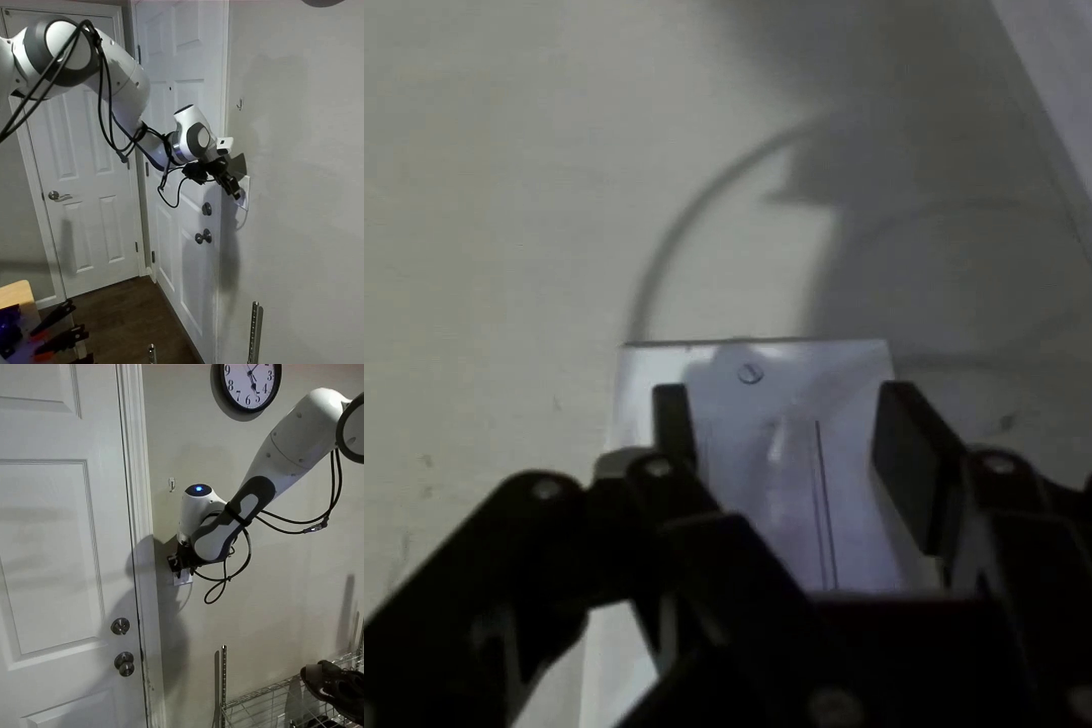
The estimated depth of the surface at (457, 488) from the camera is 19.4cm.
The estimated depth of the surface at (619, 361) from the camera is 21.7cm.
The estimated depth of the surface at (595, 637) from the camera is 17.0cm.
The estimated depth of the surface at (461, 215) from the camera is 26.4cm.
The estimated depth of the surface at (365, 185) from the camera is 27.8cm.
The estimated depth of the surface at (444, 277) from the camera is 24.5cm.
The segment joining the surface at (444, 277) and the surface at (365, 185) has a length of 6.9cm.
